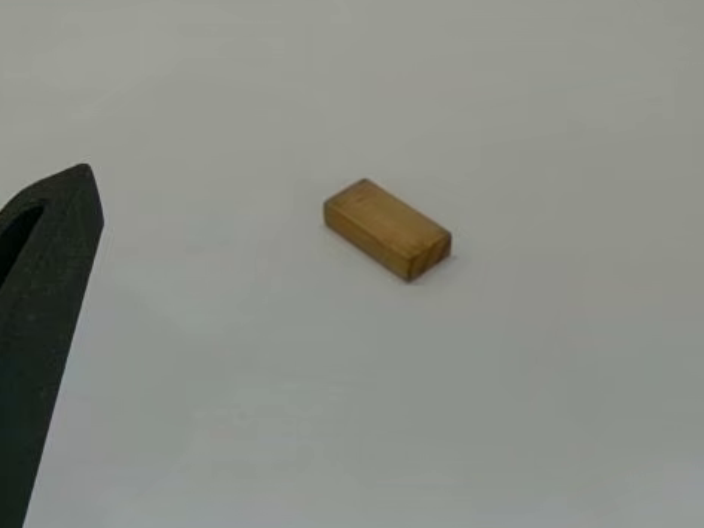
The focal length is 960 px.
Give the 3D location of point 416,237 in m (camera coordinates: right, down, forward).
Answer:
(0.029, -0.012, 0.435)

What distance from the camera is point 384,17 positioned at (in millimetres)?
626

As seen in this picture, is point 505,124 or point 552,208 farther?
point 505,124

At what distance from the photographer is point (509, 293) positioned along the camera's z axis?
0.428 meters

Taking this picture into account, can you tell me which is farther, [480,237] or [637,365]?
[480,237]

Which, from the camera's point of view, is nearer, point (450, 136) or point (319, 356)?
point (319, 356)

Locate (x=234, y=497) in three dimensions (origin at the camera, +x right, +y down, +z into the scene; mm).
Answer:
(-42, 84, 352)

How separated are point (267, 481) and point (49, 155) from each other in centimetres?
24.7

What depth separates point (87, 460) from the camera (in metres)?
0.366

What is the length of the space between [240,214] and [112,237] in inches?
2.44

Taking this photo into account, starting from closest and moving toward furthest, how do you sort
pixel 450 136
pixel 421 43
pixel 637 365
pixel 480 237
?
pixel 637 365 < pixel 480 237 < pixel 450 136 < pixel 421 43

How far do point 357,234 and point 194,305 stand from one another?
82 millimetres

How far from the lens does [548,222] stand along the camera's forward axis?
463 millimetres

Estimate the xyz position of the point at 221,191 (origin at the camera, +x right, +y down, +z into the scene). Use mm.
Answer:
(-66, -37, 490)

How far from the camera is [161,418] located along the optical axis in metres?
0.380

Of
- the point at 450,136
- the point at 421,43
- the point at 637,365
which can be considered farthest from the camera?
the point at 421,43

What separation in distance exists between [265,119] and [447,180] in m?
0.113

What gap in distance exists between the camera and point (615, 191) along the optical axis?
483 mm

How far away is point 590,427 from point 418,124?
8.69 inches

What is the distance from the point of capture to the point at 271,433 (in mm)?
373

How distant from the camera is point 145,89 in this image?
1.851 ft

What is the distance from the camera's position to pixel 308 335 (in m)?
0.411

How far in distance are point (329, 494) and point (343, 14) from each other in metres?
0.374
